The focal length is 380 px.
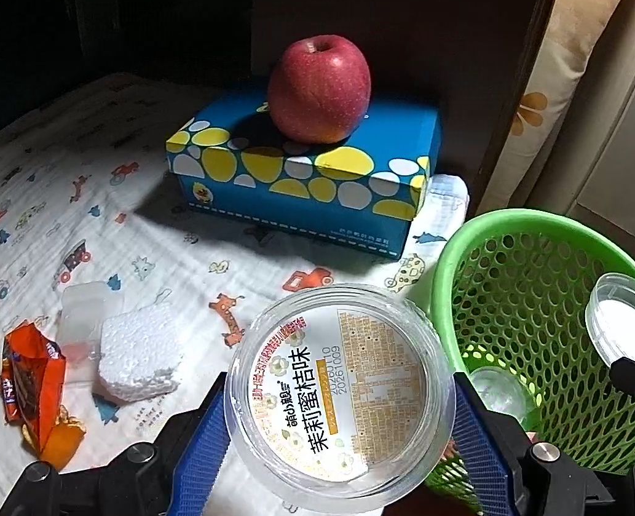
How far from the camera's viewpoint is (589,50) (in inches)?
17.46

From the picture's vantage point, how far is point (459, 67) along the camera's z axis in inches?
12.73

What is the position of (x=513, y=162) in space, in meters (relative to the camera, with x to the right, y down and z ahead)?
(0.382, -0.195, 0.658)

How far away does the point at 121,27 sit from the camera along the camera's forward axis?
1.994 ft

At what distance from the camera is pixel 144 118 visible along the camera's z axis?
512 millimetres

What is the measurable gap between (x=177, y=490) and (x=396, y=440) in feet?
0.216

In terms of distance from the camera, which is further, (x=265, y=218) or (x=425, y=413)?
(x=265, y=218)

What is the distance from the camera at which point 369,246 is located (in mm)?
327

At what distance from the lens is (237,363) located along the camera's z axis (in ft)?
0.353

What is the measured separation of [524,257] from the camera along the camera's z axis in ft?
1.093

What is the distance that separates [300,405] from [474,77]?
0.351 m

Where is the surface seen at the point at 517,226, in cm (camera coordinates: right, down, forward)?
(18.0, -3.1, 30.8)

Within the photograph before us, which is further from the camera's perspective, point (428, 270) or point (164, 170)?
point (164, 170)

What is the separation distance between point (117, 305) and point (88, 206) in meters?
0.159

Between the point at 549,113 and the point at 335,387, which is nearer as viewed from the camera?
the point at 335,387

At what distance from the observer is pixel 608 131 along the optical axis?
459 millimetres

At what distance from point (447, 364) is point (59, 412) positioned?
0.248 metres

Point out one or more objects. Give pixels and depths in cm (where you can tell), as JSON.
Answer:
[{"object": "orange snack wrapper", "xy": [32, 392], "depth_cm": 18.8}, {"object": "green mesh basket", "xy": [525, 246]}, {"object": "red apple", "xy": [318, 88], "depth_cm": 25.0}, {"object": "printed label", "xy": [340, 396], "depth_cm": 11.0}, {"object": "patterned sheet", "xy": [2, 479]}, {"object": "white foam block", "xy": [141, 352], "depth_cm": 23.4}]
